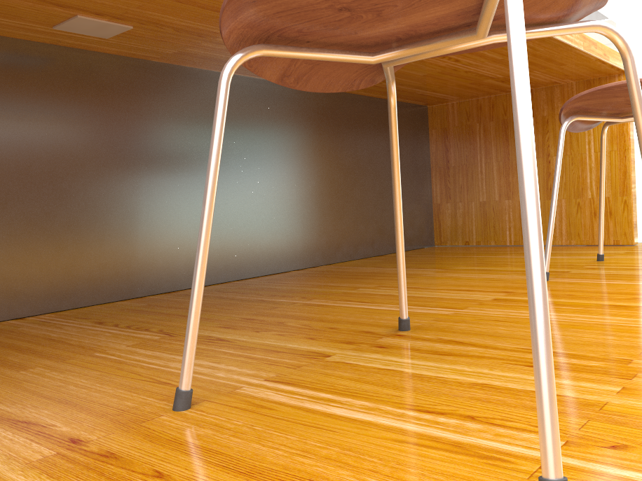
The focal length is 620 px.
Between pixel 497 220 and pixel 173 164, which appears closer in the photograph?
pixel 173 164

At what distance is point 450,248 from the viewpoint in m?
2.36

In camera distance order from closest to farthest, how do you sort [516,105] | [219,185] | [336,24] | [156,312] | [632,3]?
[516,105]
[336,24]
[156,312]
[219,185]
[632,3]

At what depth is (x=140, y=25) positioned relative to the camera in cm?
119

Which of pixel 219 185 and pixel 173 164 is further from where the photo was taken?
pixel 219 185

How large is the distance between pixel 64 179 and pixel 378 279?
2.48ft

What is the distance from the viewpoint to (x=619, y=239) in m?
2.06

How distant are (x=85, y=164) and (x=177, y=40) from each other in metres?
0.33

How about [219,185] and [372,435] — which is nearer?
[372,435]

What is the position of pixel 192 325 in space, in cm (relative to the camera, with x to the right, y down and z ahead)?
(-12, 8, 60)

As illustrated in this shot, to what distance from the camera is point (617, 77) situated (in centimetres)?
202

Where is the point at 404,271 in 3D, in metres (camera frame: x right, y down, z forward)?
(0.12, 0.04, 0.89)

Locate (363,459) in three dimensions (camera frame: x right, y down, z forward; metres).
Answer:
(0.03, 0.16, 0.47)

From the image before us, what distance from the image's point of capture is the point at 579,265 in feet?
5.20

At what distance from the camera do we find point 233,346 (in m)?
0.87

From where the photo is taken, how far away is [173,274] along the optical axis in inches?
59.6

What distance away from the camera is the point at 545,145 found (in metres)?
2.18

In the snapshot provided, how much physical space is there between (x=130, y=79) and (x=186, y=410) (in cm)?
103

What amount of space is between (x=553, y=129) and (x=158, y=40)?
144cm

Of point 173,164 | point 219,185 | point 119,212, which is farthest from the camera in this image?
point 219,185

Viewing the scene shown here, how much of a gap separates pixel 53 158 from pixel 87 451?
920 mm

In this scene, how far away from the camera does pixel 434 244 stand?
8.18 ft

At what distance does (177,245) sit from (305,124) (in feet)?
1.99
